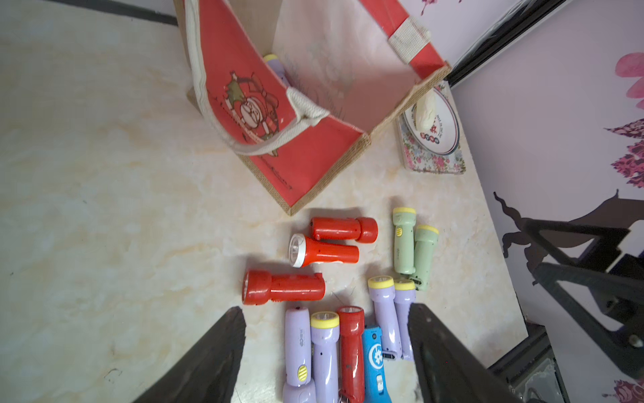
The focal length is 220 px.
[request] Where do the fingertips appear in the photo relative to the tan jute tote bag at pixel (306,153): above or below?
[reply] Below.
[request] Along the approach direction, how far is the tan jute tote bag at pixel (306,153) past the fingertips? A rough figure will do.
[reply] Roughly 19 cm.
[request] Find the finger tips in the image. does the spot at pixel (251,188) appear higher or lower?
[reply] Higher.
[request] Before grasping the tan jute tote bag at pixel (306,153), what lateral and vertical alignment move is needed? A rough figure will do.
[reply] Left 2 cm; up 1 cm.
